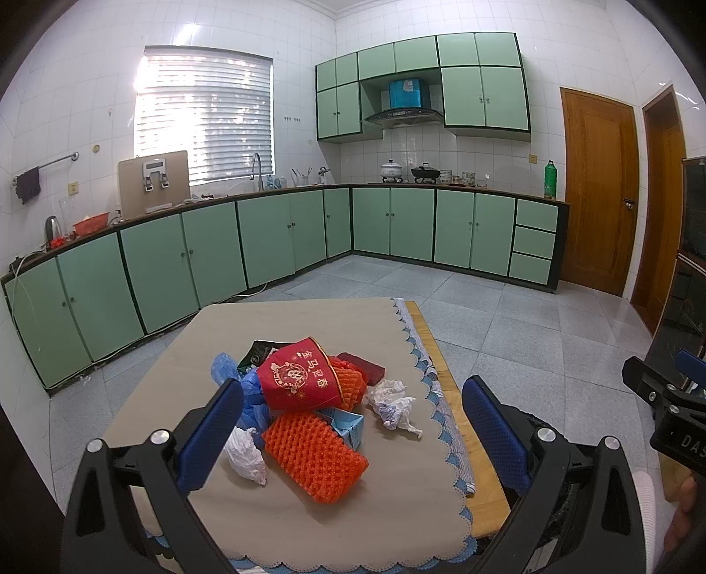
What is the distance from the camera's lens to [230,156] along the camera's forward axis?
1.987 metres

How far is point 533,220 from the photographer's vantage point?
5.724ft

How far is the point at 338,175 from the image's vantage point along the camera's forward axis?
3.163 meters

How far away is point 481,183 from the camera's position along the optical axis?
2.311 meters

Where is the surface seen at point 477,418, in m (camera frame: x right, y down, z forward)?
(0.050, 0.049, 0.096)

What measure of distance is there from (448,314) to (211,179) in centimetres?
215.5

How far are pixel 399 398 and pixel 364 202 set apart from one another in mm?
2553

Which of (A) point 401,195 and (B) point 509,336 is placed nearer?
(B) point 509,336

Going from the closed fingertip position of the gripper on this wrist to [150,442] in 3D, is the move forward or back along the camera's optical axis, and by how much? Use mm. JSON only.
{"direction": "back", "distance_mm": 73}

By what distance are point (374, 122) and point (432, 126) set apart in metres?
0.616

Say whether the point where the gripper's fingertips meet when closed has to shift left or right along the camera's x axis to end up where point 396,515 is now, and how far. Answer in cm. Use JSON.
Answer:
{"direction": "right", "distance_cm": 4.2}

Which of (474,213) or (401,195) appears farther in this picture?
(401,195)

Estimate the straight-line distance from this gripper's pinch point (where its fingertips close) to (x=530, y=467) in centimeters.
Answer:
9.2

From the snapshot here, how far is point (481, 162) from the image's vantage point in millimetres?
2234

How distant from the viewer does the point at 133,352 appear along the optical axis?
1.230 meters

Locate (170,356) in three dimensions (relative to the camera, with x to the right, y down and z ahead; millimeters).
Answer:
(-375, 114, 450)

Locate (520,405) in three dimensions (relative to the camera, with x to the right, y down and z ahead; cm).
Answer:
(67.6, 42.4, 89.0)

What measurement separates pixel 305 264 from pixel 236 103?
172.6 centimetres

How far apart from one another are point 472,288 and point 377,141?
2.035 metres

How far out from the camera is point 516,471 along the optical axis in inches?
2.40

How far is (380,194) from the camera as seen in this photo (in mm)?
2481

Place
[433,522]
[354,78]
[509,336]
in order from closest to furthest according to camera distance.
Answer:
[433,522], [509,336], [354,78]

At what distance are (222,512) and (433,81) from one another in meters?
3.205

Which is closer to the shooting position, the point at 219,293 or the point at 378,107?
the point at 219,293

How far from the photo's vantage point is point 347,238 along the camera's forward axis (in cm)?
280.7

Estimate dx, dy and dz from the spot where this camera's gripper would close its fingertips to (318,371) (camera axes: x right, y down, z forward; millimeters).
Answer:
(-39, 43, 157)

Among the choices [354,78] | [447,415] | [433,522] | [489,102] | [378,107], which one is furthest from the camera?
[378,107]
